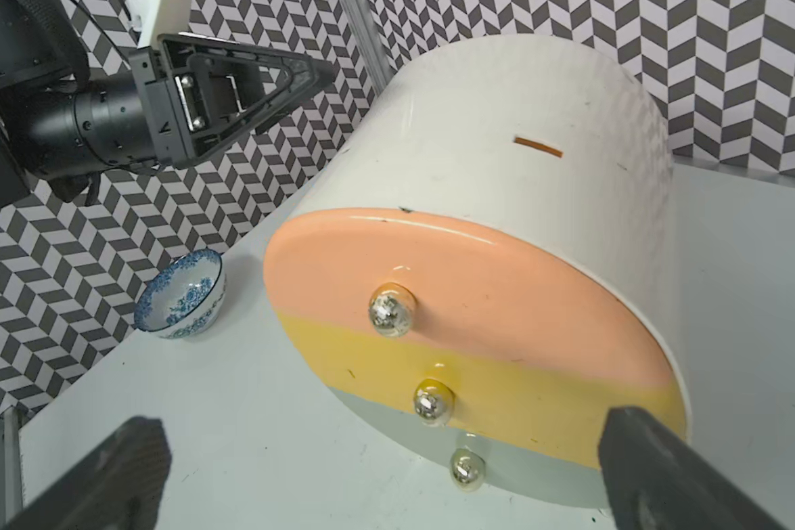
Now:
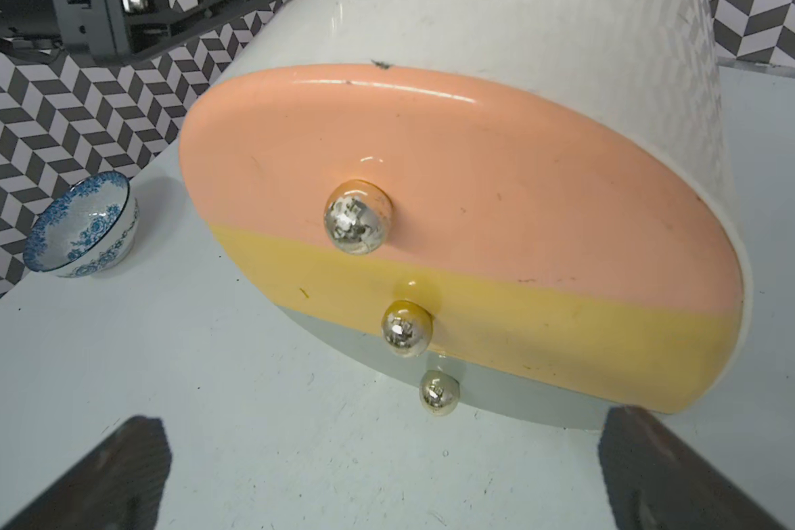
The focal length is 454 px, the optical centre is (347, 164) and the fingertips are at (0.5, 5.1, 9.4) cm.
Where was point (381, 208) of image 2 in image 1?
[408, 303]
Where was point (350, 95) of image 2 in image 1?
[385, 228]
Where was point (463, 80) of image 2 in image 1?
[456, 221]
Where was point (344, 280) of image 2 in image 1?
[383, 361]
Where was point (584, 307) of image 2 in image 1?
[562, 383]
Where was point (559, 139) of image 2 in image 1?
[520, 261]
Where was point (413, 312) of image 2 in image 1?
[438, 389]
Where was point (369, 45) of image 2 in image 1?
[397, 195]
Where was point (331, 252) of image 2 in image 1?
[373, 336]
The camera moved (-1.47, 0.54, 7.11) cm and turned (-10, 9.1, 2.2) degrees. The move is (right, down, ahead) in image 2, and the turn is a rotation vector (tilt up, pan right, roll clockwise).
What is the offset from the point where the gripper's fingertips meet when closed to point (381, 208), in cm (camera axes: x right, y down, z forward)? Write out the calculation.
Same point in image 1: (408, 303)
Lens distortion: small
With the camera's turn undone = (408, 303) rotated by (10, -9.1, -2.2) degrees = (338, 218)
Parallax in x = 338 − 381 = -43 px
Pixels from centre = 338 − 347 = -9 px
Depth = (focal length × move right − pixels from centre × move ahead) ÷ parallax = (454 × (-1.47) − (-9) × 7.11) ÷ (-43) = (-667.38 − (-63.99)) ÷ (-43) = -603.39 ÷ (-43) = 14.0 cm
Right of the camera = (x − centre x) × depth ÷ focal length = (381 − 347) × 14.0 ÷ 454 = 1.0 cm
Down from the camera = (y − centre y) × depth ÷ focal length = (208 − 164) × 14.0 ÷ 454 = 1.4 cm
From the fingertips = (right, down, depth) − fingertips = (1.0, 1.4, 14.0) − (0.5, 5.1, 9.4) = (0.5, -3.7, 4.6) cm
Is that point where the fingertips would close? no
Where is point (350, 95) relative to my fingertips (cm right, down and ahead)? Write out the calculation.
Same point in image 1: (385, 228)
Lens distortion: small, but non-square pixels can throw off triangulation
Depth by eye ≈ 12.1 cm
Right of the camera = (x − centre x) × depth ÷ focal length = (350 − 347) × 12.1 ÷ 454 = 0.1 cm
Down from the camera = (y − centre y) × depth ÷ focal length = (95 − 164) × 12.1 ÷ 454 = -1.8 cm
From the fingertips = (right, down, depth) − fingertips = (0.1, -1.8, 12.1) − (0.5, 5.1, 9.4) = (-0.4, -6.9, 2.7) cm
Is that point where the fingertips would close? no
